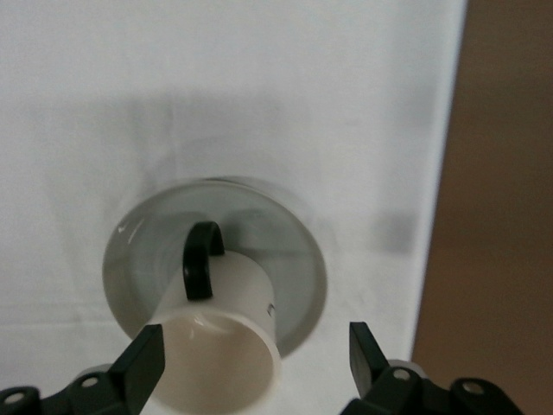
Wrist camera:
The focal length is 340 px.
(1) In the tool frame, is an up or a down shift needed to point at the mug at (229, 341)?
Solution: It's down.
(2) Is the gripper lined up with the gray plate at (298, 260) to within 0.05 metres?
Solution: yes
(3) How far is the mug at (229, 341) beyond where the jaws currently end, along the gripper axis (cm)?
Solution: The mug at (229, 341) is 9.4 centimetres ahead.
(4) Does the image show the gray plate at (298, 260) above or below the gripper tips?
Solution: The gray plate at (298, 260) appears above the gripper tips in the image.
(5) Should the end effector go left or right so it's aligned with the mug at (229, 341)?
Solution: From what I can see, left.
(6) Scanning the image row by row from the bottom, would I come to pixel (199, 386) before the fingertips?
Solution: Yes.
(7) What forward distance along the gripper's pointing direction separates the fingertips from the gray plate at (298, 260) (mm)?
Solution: 105 millimetres from the fingertips.
